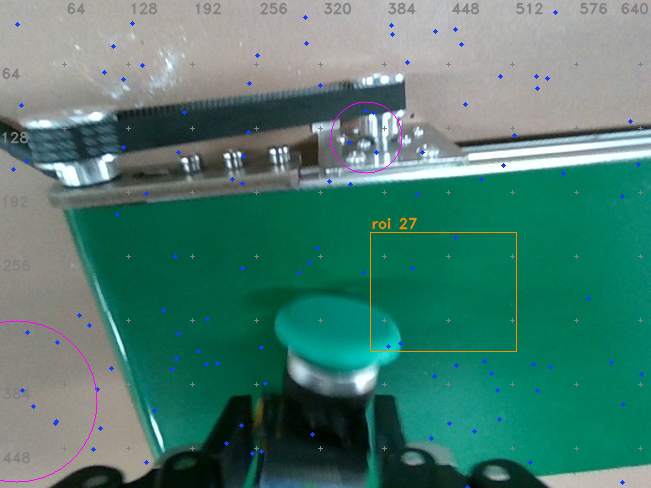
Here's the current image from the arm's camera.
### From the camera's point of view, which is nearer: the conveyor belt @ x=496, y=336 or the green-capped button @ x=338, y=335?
That's the green-capped button.

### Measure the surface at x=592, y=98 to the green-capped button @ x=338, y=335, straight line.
About 16.4 centimetres.

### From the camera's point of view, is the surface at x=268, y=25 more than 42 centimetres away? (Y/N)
N

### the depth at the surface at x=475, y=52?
That's 19.8 centimetres.

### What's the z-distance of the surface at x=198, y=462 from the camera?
The camera is 11.6 centimetres from the surface at x=198, y=462.

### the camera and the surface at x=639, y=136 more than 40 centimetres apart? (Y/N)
N

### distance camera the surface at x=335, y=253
About 15.9 centimetres.

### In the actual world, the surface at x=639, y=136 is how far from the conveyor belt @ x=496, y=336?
approx 12.1 centimetres

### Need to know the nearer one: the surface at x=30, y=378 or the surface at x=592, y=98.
I'd say the surface at x=592, y=98.

